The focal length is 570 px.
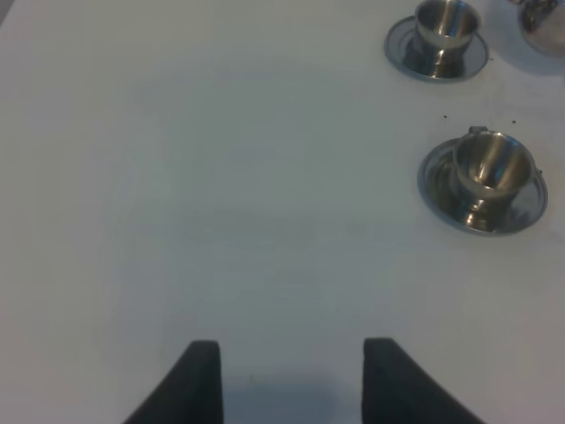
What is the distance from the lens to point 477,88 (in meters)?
0.433

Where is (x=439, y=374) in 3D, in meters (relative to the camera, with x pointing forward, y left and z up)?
(0.304, -0.082, -0.085)

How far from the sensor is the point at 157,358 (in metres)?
0.304

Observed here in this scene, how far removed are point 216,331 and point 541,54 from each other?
0.338 metres

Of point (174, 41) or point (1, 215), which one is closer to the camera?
point (1, 215)

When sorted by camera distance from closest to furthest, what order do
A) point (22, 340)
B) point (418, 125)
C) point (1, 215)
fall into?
point (22, 340) → point (1, 215) → point (418, 125)

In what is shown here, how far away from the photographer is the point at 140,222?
1.157 feet

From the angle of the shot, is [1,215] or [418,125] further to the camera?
[418,125]

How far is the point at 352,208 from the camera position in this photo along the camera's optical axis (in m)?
0.365

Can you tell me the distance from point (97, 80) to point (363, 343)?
0.270 m

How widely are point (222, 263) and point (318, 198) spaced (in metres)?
0.076

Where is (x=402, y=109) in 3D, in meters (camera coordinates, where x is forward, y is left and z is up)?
(0.418, -0.087, 0.074)

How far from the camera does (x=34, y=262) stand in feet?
1.098

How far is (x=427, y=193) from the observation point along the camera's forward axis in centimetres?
36.8

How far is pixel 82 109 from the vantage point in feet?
1.333

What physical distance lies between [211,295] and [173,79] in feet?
0.597

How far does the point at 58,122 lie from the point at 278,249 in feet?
0.596

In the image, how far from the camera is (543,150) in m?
0.399

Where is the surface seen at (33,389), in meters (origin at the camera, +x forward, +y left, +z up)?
(0.293, 0.126, -0.090)

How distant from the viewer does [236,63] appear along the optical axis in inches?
17.31

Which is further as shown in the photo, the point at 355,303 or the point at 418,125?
the point at 418,125

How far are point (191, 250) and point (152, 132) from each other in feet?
0.331

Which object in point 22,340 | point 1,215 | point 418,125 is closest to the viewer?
point 22,340
